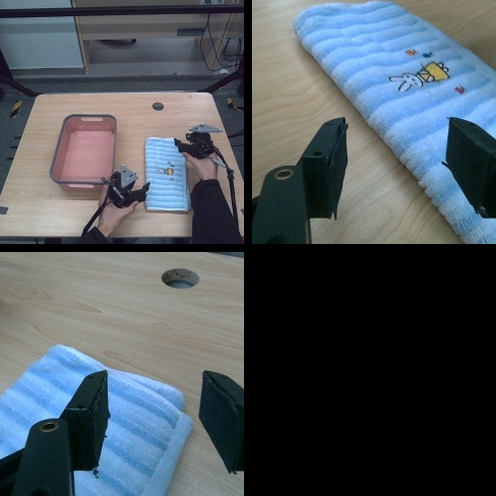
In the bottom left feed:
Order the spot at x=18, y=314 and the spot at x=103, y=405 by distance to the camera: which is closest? spot at x=103, y=405
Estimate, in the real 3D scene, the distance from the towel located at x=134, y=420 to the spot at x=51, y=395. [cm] 6.6
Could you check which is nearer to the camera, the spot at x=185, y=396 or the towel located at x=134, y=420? towel located at x=134, y=420
